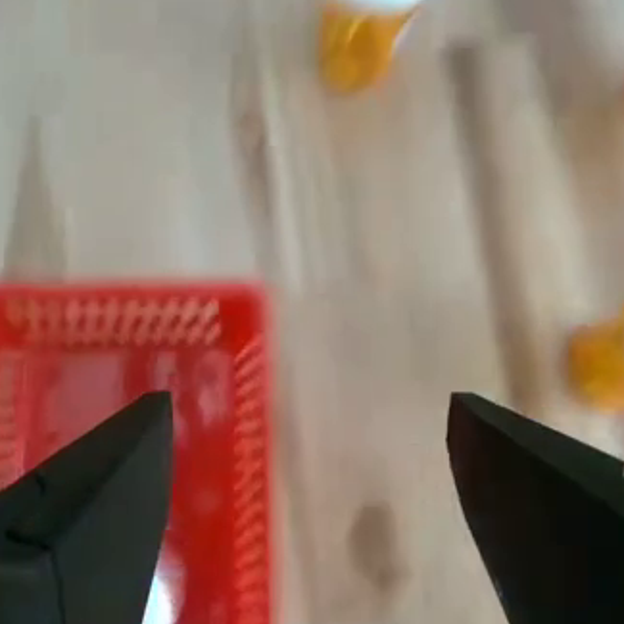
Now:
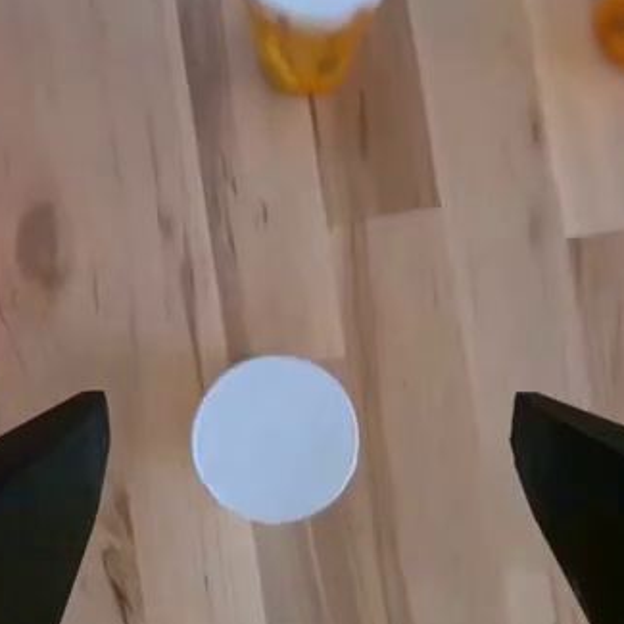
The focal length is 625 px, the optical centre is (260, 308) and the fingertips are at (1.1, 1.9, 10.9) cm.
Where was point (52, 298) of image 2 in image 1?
[385, 597]
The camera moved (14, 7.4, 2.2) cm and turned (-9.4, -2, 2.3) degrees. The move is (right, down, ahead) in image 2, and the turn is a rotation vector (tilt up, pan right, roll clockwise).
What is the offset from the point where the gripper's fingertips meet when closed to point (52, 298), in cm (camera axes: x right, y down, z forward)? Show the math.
Match in image 1: (385, 597)
Lens distortion: small
With the camera's turn undone = (385, 597) rotated by (9.4, 2, -2.3) degrees = (409, 477)
Disparity in x = 409 - 52 = 357 px
Pixels from centre = 409 - 260 = 149 px
Depth = (focal length · move right - pixels from centre · move ahead) / disparity = (625 · 14 - 149 · 2.2) / 357 = (8750 - 327.8) / 357 = 8422.2 / 357 = 23.6 cm
Right of the camera = (x - centre x) · depth / focal length = (52 - 260) · 23.6 / 625 = -7.9 cm
Down from the camera = (y - centre y) · depth / focal length = (298 - 308) · 23.6 / 625 = -0.4 cm
Offset = (right, down, depth) - fingertips = (-7.9, -0.4, 23.6) - (1.1, 1.9, 10.9) = (-9.0, -2.3, 12.7) cm
Would closing now pinch that exact spot? no
